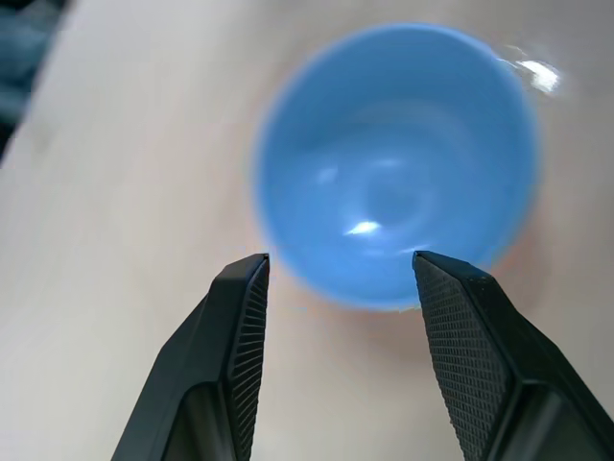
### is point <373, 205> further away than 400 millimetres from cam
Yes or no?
No

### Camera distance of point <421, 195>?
Point <421, 195> lies at roughly 210 millimetres from the camera.

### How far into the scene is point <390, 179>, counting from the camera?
The distance from the camera to point <390, 179> is 219 millimetres.

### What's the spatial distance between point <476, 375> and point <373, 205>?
Measured in 3D, the distance from point <476, 375> to point <373, 205> is 160 millimetres.

